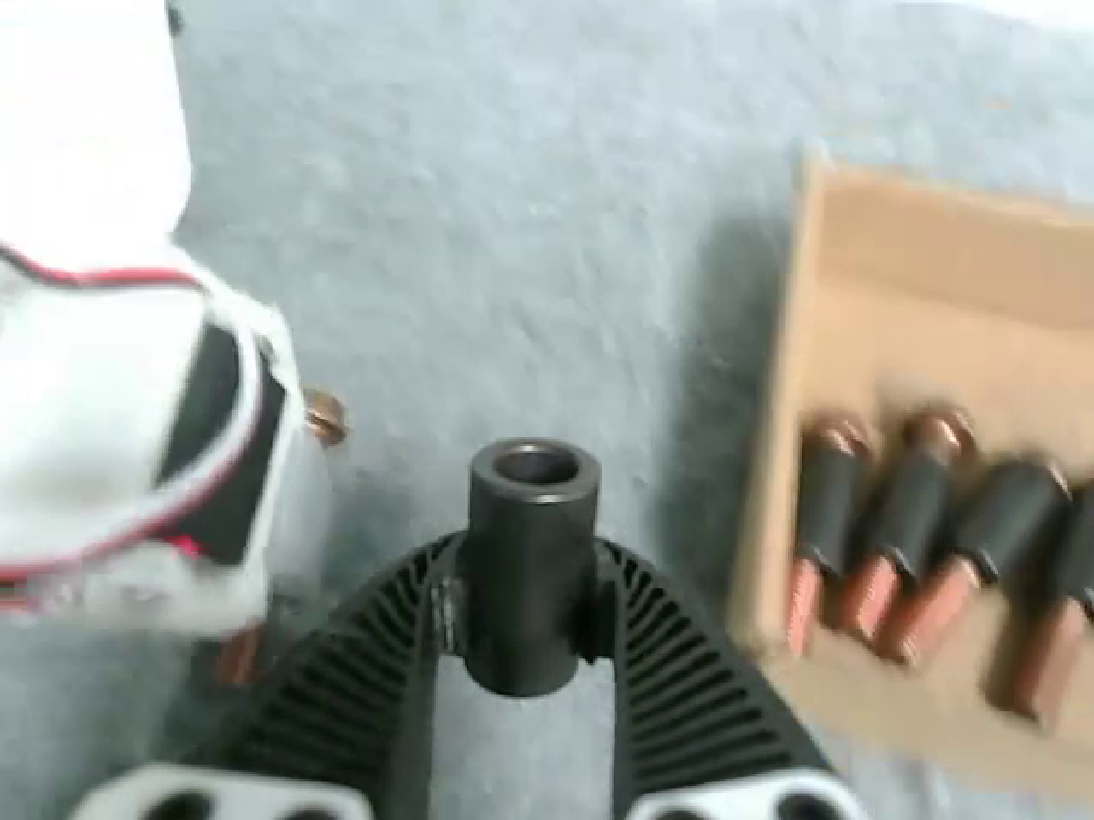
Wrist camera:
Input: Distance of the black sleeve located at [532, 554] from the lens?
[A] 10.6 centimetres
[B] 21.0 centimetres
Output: [A]
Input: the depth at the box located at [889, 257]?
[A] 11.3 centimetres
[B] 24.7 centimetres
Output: [B]
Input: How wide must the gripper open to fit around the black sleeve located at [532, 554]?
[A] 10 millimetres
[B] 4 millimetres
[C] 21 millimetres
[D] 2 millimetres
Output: [C]
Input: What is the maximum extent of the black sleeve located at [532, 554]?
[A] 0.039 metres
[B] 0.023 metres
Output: [A]
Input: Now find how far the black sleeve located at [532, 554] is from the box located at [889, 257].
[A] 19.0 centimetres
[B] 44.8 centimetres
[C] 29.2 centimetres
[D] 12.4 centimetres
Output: [A]
